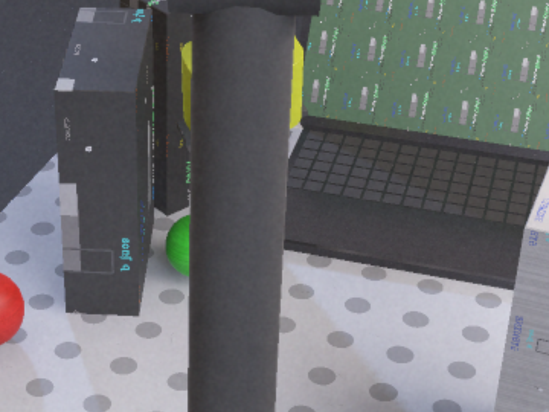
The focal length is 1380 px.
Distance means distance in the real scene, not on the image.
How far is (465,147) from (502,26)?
0.124 metres

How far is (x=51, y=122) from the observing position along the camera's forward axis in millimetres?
2785

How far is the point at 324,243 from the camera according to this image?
126.1 centimetres

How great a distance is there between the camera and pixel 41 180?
4.437 feet

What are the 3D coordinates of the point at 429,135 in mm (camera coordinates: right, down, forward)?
(155, -71, 1417)

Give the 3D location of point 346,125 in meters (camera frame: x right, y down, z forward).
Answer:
(0.074, -0.082, 1.433)

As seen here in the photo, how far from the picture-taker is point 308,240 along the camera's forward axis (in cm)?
126.4

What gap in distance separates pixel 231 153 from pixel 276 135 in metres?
0.020

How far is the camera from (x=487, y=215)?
1308 mm

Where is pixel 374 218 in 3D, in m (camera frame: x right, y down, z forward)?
(0.092, 0.012, 1.298)

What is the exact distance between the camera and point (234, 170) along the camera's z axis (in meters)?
0.573

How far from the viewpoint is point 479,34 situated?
1407mm

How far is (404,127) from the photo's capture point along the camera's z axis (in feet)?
4.663

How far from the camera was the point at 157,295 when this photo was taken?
3.951 feet
